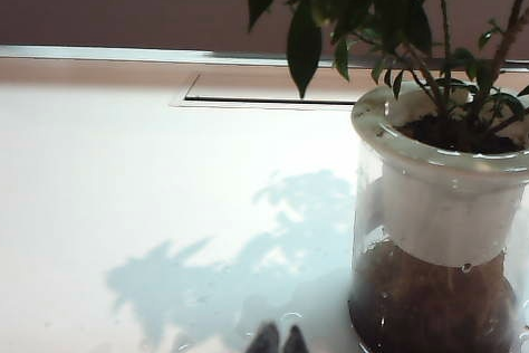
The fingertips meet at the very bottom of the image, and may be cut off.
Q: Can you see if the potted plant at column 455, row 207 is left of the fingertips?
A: No
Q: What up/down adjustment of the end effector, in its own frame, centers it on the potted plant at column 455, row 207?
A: 6.1 cm down
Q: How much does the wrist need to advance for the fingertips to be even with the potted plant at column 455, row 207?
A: About 12.7 cm
